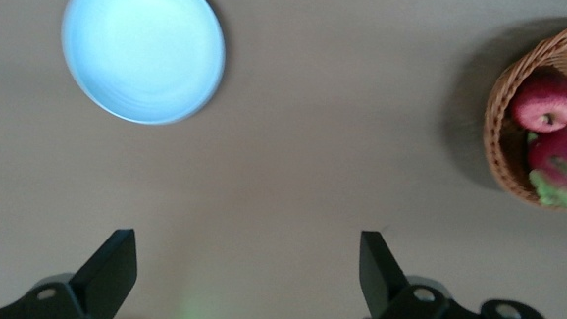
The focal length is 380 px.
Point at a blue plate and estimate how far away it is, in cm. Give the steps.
Pixel: (143, 43)
Edge pixels: (63, 43), (224, 43)
Size in the image = 224 - 63 = 161 px
Physical size ≈ 20.2 cm
Distance from the camera = focal length · physical size / size in the image = 380 · 20.2 / 161 = 47.7 cm
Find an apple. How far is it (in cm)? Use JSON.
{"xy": [546, 102], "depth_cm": 42.6}
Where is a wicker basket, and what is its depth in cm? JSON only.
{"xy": [507, 158], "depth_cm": 49.6}
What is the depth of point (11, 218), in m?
0.58
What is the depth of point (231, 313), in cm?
63.4
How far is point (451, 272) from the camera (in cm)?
60.1
